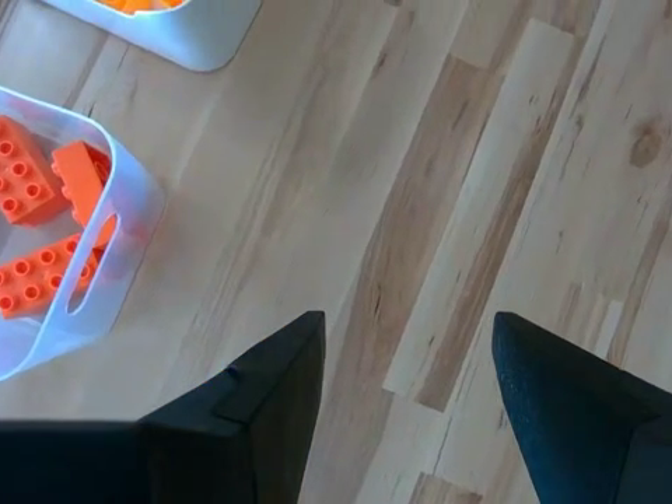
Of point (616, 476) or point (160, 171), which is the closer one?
point (616, 476)

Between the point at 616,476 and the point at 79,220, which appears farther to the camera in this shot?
the point at 79,220

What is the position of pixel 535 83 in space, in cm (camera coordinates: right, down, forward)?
(13.8, -11.7, 30.2)

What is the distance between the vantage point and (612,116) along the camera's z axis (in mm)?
296

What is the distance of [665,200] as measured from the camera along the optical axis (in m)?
0.288

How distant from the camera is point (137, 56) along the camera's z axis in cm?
32.2

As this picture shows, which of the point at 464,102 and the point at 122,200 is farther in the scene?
the point at 464,102

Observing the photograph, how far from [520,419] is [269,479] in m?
0.052

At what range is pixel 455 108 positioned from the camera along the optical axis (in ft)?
0.996

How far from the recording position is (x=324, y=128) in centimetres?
30.7

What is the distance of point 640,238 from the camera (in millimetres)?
287

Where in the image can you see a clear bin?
(86, 300)

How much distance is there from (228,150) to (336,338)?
0.470 feet

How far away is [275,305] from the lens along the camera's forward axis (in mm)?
296

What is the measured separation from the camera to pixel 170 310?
302 mm

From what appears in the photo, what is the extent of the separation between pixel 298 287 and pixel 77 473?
0.259 m

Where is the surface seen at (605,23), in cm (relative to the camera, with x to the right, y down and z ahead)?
(19.0, -16.2, 30.3)

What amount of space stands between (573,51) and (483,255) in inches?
6.26
